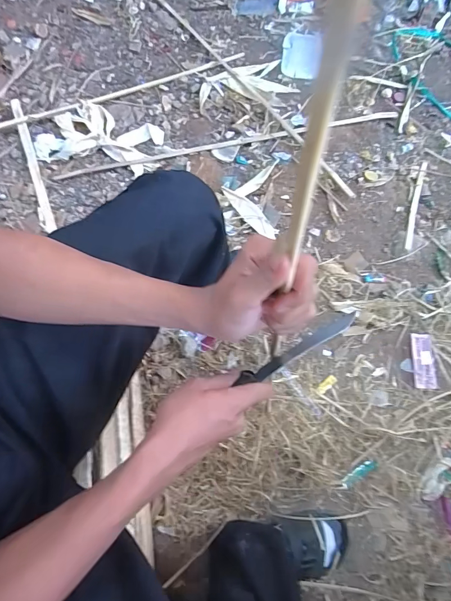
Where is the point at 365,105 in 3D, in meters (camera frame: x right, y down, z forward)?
(0.411, -0.573, 1.058)

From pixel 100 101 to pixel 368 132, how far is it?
0.790m

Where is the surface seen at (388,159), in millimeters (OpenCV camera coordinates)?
(463, -400, 1021)

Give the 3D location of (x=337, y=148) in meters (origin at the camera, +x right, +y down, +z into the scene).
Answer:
(0.319, -0.436, 1.028)

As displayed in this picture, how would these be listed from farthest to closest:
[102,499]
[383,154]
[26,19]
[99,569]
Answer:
[26,19], [383,154], [99,569], [102,499]

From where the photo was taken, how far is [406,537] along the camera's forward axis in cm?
71.3

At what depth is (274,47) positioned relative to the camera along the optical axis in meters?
1.149

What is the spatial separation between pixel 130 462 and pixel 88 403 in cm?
12.4

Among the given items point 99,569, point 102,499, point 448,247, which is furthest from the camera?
point 448,247

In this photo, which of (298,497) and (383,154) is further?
(383,154)

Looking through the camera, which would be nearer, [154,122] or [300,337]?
[300,337]

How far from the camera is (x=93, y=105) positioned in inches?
40.32

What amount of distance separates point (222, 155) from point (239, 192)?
0.142 meters

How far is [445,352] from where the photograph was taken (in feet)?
2.754

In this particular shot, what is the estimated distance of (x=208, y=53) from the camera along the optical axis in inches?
44.54

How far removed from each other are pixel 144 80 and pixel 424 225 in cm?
92.3

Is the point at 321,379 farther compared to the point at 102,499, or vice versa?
the point at 321,379

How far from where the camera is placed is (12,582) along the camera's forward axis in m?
0.261

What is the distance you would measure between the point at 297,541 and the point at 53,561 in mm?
519

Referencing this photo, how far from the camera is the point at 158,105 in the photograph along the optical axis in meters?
1.063

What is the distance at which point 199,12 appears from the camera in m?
1.191

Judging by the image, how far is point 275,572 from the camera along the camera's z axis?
1.775 ft

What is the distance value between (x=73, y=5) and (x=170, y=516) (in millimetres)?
1524
